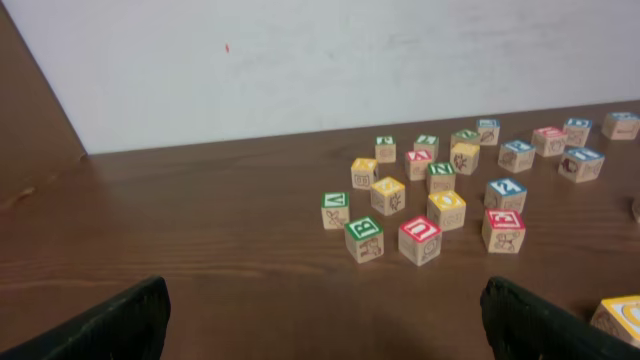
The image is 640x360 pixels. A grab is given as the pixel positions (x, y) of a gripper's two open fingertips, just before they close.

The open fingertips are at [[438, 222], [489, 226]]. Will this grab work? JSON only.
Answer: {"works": false, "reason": "finger_hits_object"}

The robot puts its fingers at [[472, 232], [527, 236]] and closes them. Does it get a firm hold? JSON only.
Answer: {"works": true}

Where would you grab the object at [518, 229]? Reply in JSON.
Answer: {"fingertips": [[472, 236], [529, 238]]}

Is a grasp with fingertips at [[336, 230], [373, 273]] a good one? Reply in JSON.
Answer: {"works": true}

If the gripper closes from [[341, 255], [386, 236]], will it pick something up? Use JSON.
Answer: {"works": true}

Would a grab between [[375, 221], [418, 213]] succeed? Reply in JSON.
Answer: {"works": false, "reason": "slips"}

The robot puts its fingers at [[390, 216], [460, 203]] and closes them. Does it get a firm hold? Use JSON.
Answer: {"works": false, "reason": "finger_hits_object"}

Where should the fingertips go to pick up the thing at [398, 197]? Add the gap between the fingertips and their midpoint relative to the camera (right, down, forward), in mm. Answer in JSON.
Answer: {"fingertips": [[368, 193], [408, 213]], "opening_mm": 63, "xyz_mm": [78, 27, 391]}

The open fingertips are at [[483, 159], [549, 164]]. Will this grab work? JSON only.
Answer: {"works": true}

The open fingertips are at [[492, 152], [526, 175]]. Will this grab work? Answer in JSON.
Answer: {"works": true}

